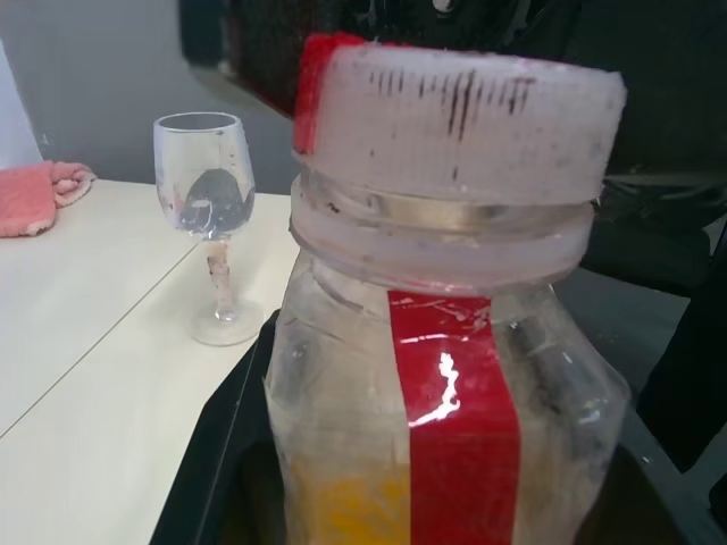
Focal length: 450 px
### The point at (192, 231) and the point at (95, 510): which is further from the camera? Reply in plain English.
The point at (192, 231) is farther.

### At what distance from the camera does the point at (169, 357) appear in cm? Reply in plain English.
35.9 cm.

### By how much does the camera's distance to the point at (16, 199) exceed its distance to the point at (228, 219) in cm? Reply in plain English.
Around 24.4 cm deeper.

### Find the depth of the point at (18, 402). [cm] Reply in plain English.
31.5 cm from the camera.

